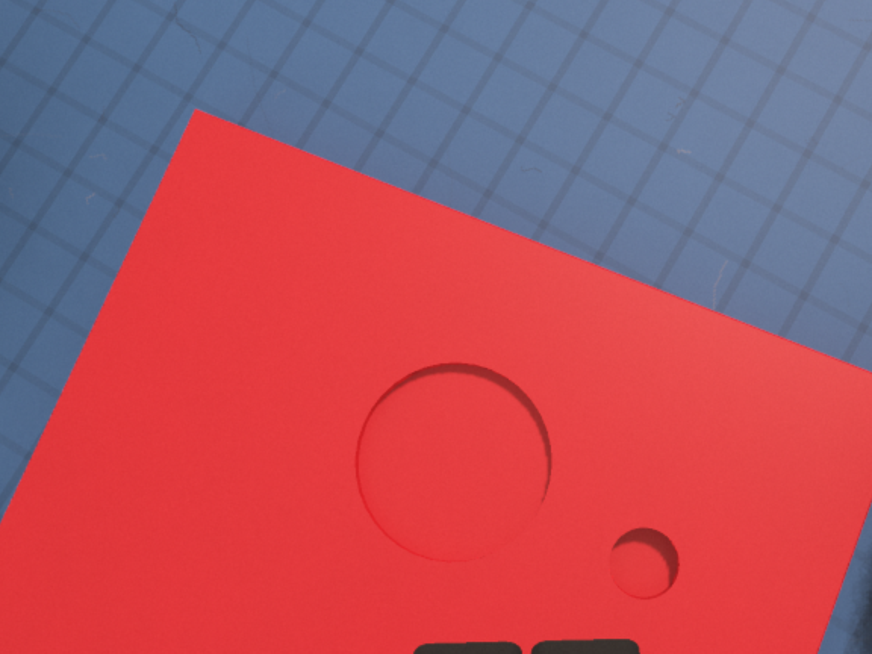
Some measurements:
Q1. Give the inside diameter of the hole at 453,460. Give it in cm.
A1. 5.3 centimeters

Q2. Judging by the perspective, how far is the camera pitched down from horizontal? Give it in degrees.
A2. 79°

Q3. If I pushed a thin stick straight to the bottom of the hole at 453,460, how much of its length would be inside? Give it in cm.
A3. 0.5 centimeters

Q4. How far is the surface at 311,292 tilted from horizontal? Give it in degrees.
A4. 0°

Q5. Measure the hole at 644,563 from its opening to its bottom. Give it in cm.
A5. 0.8 centimeters

